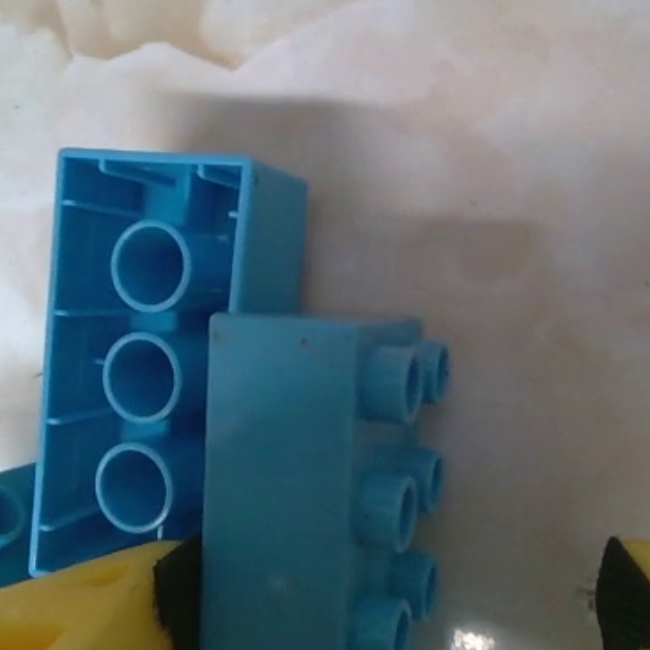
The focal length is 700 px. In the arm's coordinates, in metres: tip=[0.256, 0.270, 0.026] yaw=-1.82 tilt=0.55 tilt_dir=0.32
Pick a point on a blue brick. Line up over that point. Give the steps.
Blue brick: at (282, 519)
Where the gripper would land: (401, 575)
Error right in the image ~ -0.011 m
Error up in the image ~ 0.011 m
Image right, in the arm's axes = (cos(yaw), sin(yaw)) = (cos(-1.82), sin(-1.82)) = (-0.247, -0.969)
Image up, in the arm's axes = (-sin(yaw), cos(yaw)) = (0.969, -0.247)
Move = error right * image right + error up * image up = -0.011 * (-0.247, -0.969) + 0.011 * (0.969, -0.247) = (0.013, 0.008) m
Target = tip + move = (0.256, 0.270) + (0.013, 0.008) = (0.269, 0.278) m
Distance to move = sqrt(0.013**2 + 0.008**2) = 0.015 m
Already lined up (within 0.02 m)? 0.015 < 0.02, so yes
